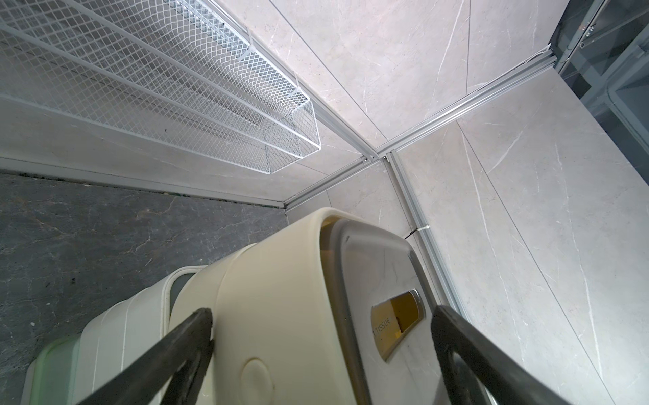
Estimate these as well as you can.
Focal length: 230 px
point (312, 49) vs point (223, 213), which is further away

point (223, 213)

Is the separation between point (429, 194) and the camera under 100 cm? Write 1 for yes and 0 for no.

1

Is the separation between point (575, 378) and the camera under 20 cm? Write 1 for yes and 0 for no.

0

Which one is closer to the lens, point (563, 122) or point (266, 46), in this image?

point (266, 46)

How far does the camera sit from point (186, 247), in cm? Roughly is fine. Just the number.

55

